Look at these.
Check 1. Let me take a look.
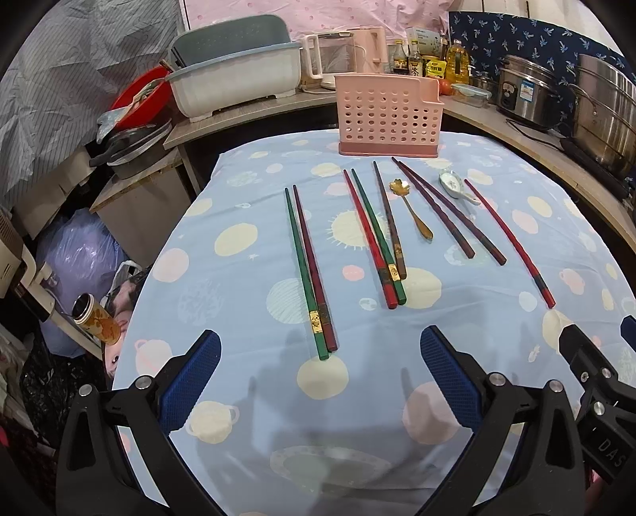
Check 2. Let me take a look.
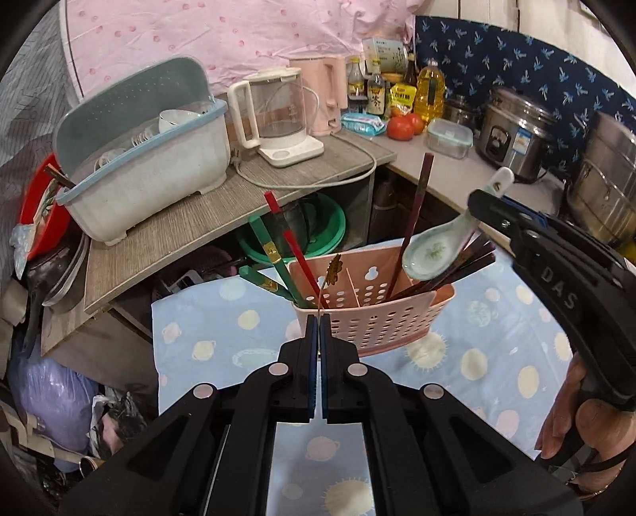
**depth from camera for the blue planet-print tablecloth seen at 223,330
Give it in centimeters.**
~34.9 cm

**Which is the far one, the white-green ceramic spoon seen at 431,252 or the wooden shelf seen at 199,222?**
the wooden shelf

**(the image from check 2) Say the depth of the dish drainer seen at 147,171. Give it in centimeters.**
~35.1 cm

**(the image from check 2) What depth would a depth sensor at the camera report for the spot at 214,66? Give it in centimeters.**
~47.8 cm

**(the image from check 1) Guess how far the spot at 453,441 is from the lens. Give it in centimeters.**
~10.9 cm

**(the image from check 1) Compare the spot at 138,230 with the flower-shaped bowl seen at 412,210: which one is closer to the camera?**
the flower-shaped bowl seen at 412,210

